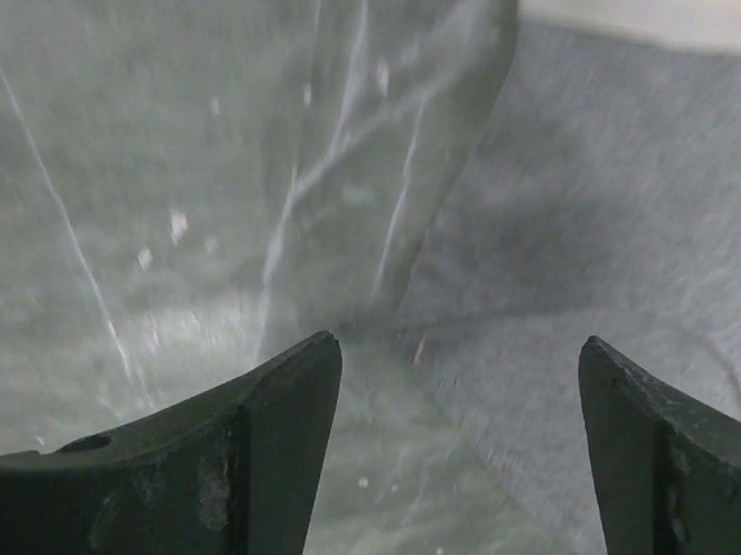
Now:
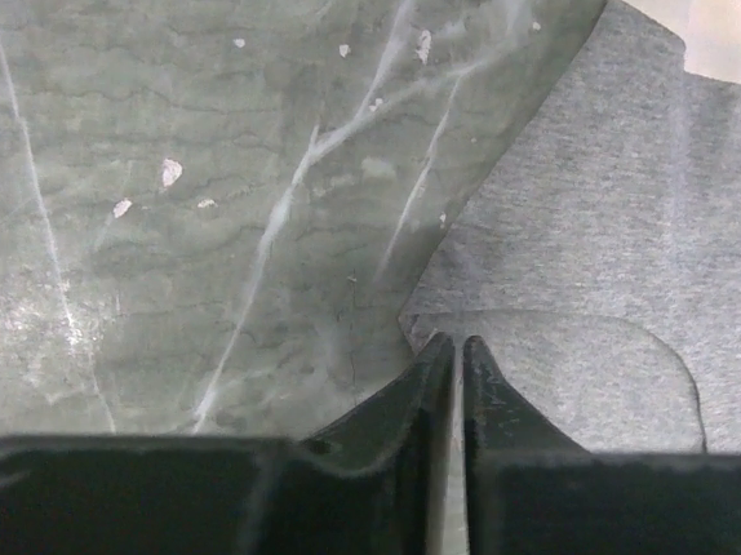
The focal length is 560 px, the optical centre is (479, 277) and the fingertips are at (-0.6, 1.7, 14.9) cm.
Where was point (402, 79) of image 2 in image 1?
[366, 112]
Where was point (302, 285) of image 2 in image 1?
[307, 306]
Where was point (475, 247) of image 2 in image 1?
[455, 255]
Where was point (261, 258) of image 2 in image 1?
[266, 288]
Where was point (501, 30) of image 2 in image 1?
[457, 49]
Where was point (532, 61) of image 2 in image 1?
[493, 69]
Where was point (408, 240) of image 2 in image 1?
[398, 257]
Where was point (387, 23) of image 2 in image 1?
[344, 64]
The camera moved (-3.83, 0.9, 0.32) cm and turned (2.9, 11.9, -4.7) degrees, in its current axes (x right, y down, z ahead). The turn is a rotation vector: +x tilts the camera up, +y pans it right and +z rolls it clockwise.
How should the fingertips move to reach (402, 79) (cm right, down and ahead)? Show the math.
Same point in image 1: (366, 112)
Lens distortion: small
With the camera's turn undone = (366, 112) rotated by (-2.9, -11.9, 4.7) degrees = (254, 119)
Parallax in x = 254 − 402 = -148 px
Pixels from centre = 254 − 479 = -225 px
Depth = (focal length × move right − pixels from centre × move ahead) ÷ parallax = (560 × (-3.83) − (-225) × 0.32) ÷ (-148) = (-2144.8 − (-72)) ÷ (-148) = -2072.8 ÷ (-148) = 14.0 cm
Right of the camera = (x − centre x) × depth ÷ focal length = (402 − 479) × 14.0 ÷ 560 = -1.9 cm
Down from the camera = (y − centre y) × depth ÷ focal length = (79 − 277) × 14.0 ÷ 560 = -5.0 cm
From the fingertips = (right, down, depth) − fingertips = (-1.9, -5.0, 14.0) − (-0.6, 1.7, 14.9) = (-1.3, -6.7, -0.9) cm
Between the fingers? no
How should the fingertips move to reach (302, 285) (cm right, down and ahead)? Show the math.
Same point in image 1: (307, 306)
Lens distortion: small
With the camera's turn undone = (307, 306) rotated by (-2.9, -11.9, 4.7) degrees = (165, 318)
Parallax in x = 165 − 302 = -137 px
Pixels from centre = 165 − 479 = -314 px
Depth = (focal length × move right − pixels from centre × move ahead) ÷ parallax = (560 × (-3.83) − (-314) × 0.32) ÷ (-137) = (-2144.8 − (-100.48)) ÷ (-137) = -2044.32 ÷ (-137) = 14.9 cm
Right of the camera = (x − centre x) × depth ÷ focal length = (302 − 479) × 14.9 ÷ 560 = -4.7 cm
Down from the camera = (y − centre y) × depth ÷ focal length = (285 − 277) × 14.9 ÷ 560 = 0.2 cm
From the fingertips = (right, down, depth) − fingertips = (-4.7, 0.2, 14.9) − (-0.6, 1.7, 14.9) = (-4.1, -1.5, 0.0) cm
Between the fingers? maybe
